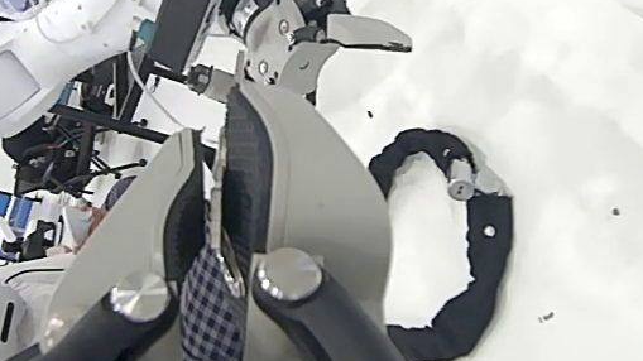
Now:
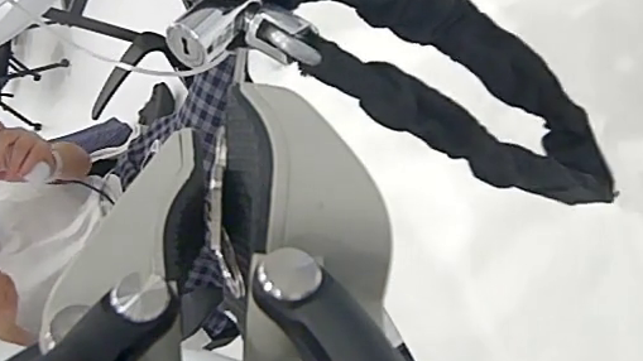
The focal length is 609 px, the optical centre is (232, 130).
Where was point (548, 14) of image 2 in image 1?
[498, 135]
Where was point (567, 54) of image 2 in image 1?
[512, 174]
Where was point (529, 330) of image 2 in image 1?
out of view
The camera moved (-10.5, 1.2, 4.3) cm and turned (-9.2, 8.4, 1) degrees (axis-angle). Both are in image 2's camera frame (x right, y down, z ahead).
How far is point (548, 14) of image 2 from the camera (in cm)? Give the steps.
Match in image 1: (498, 135)
Lens distortion: too large to triangulate
Estimated depth ~ 46.5 cm
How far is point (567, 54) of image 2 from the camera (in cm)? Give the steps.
Match in image 1: (512, 174)
Lens distortion: too large to triangulate
Estimated depth ~ 44.6 cm
